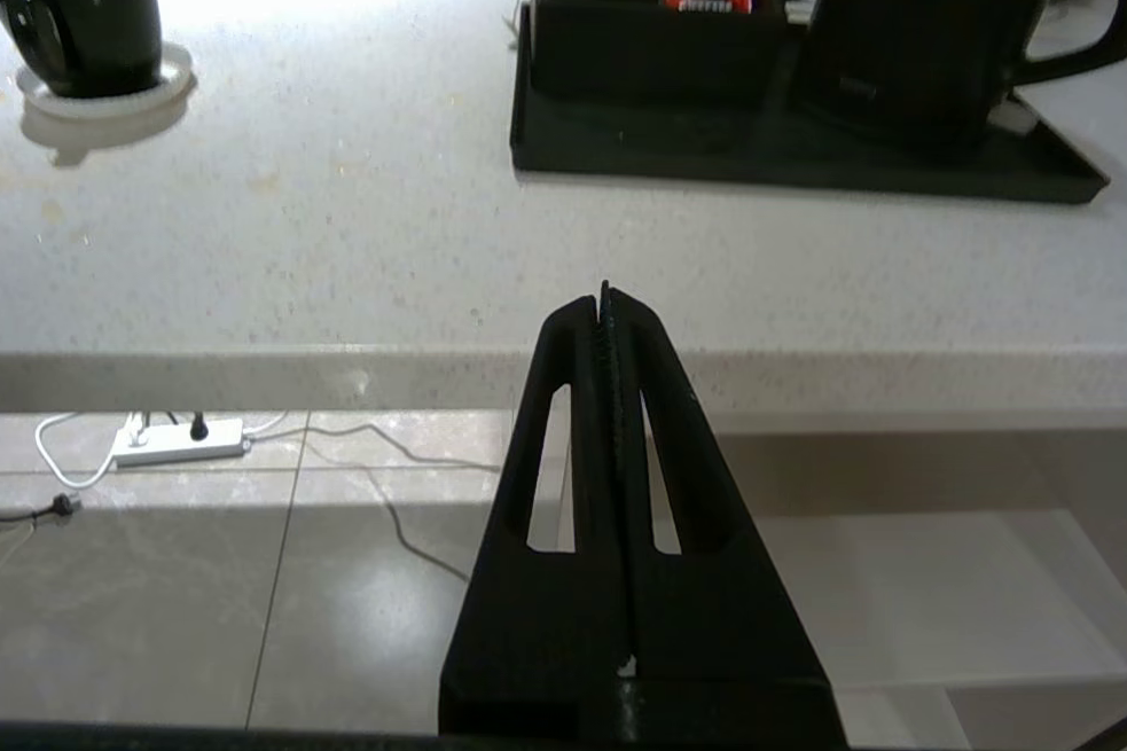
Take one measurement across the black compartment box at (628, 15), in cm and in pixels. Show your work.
True span ≈ 15.9 cm
Endpoints: (531, 12), (786, 22)
Span in pixels = √((786 - 531)² + (22 - 12)²) = 255 px
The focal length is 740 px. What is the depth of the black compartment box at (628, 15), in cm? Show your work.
Distance from the camera = focal length × true span / span in pixels = 740 × 15.9 / 255 = 46.1 cm
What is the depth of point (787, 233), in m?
0.380
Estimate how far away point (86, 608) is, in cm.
112.1
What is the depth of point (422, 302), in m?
0.325
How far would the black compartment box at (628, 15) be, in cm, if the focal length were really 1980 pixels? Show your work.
Distance from the camera = focal length × true span / span in pixels = 1980 × 15.9 / 255 = 123.5 cm
